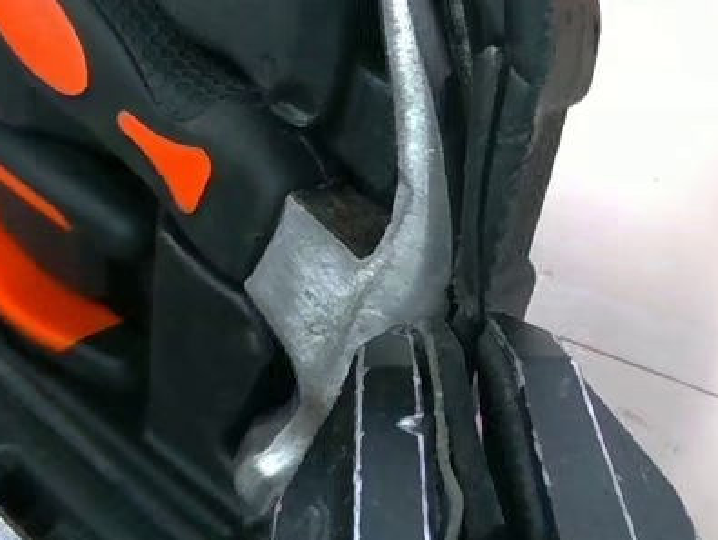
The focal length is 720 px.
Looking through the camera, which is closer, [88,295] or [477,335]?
[477,335]

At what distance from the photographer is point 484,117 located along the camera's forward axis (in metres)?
0.085

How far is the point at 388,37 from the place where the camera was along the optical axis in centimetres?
9.1

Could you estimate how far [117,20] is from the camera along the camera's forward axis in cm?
11.3

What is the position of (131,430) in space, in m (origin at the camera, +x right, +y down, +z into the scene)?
(-0.048, 0.034, 0.154)

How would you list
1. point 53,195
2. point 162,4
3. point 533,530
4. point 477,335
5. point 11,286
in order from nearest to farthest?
1. point 533,530
2. point 477,335
3. point 162,4
4. point 53,195
5. point 11,286

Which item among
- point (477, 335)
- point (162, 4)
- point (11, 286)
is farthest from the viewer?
point (11, 286)

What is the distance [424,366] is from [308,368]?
0.120ft

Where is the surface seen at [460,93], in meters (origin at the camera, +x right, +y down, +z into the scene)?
(0.013, -0.023, 0.091)

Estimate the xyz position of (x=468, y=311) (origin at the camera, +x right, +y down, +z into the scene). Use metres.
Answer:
(0.014, 0.005, 0.093)

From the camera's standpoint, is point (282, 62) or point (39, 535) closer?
point (282, 62)

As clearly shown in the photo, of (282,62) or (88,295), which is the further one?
(88,295)

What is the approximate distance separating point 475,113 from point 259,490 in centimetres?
7.0

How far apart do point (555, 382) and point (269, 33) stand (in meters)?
0.064

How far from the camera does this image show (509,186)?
0.086 meters

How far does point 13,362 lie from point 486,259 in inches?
4.93

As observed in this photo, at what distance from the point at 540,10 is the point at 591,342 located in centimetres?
14.8

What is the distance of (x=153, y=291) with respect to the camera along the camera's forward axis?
13.1 centimetres

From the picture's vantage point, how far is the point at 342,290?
0.338 ft

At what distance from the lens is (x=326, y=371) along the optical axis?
0.109 metres

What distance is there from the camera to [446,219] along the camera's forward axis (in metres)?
0.093

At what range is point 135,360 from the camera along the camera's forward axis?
6.08 inches

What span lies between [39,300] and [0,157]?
3.5cm
